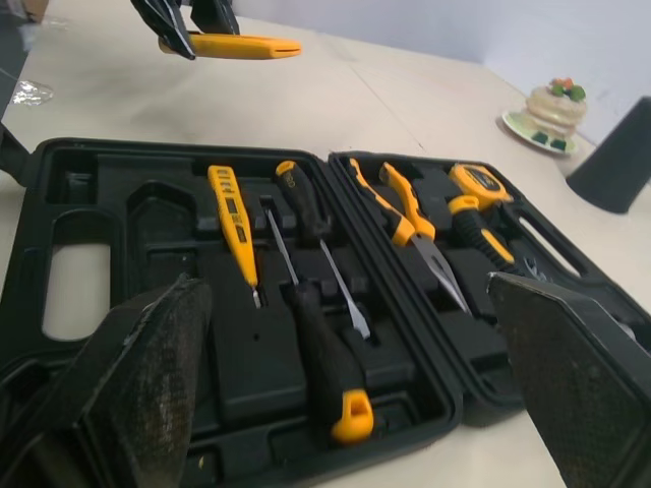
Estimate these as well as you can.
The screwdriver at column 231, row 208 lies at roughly 25.0 cm from the camera.
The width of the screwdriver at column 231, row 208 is 1.5 cm.
